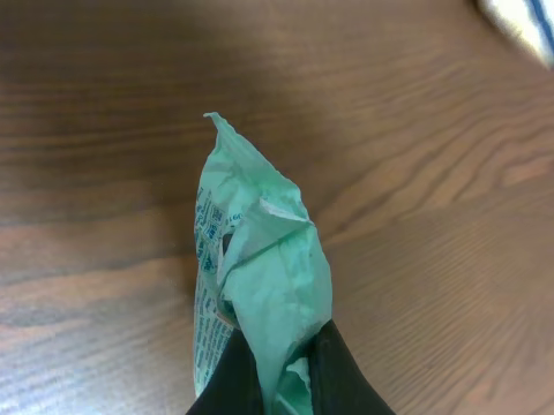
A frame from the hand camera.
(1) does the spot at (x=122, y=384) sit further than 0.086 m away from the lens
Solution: yes
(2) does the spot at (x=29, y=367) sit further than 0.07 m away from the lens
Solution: yes
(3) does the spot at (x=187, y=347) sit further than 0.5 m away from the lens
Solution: no
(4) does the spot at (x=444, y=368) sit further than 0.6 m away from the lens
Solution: no
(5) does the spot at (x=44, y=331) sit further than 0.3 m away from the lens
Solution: no
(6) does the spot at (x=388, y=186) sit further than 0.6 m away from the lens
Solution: no
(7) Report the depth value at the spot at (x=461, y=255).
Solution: 0.321 m
